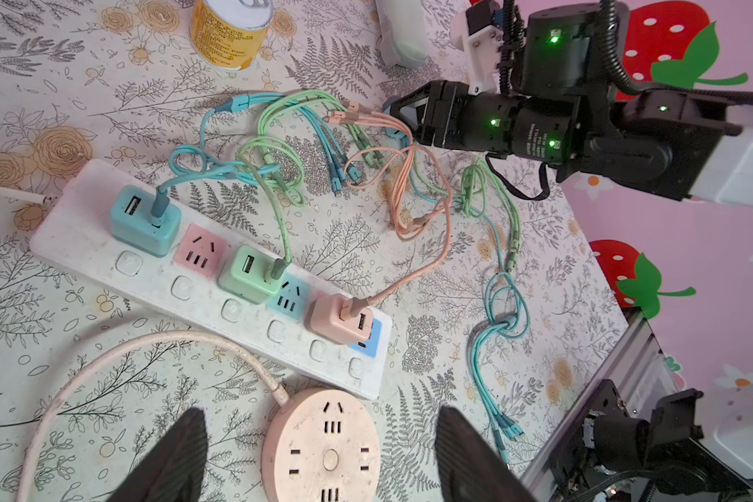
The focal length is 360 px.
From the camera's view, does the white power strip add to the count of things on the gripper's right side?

no

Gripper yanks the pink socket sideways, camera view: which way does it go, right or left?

right

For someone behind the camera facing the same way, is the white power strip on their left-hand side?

yes

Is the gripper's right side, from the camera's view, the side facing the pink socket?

no

